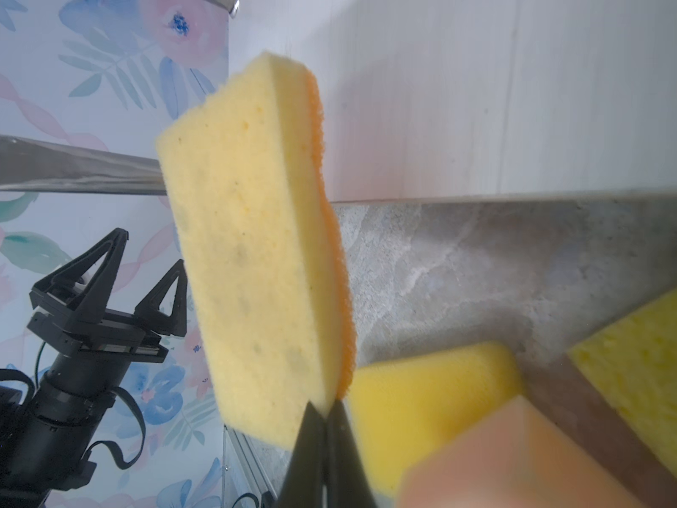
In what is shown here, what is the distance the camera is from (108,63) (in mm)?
374

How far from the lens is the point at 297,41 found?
0.17 meters

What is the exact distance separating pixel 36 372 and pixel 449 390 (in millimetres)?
514

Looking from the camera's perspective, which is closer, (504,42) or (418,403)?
(504,42)

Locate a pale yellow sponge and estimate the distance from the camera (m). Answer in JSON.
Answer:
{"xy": [248, 246], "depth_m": 0.092}

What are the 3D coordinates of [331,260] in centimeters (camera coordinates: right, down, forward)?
(-0.2, 0.2, 8.2)

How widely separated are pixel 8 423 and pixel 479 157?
0.38 meters

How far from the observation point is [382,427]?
0.18m

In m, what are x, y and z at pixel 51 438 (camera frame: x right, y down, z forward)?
(-0.239, 0.144, 0.224)

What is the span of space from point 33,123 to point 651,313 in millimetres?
566

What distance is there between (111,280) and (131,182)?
8.2cm

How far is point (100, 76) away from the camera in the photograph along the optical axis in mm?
372

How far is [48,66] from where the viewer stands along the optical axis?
13.35 inches

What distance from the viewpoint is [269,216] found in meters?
0.08

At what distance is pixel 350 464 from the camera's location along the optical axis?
0.216 ft

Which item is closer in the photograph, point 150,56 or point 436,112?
point 436,112

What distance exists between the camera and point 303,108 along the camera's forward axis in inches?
3.04

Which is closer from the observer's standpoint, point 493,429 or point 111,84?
point 493,429
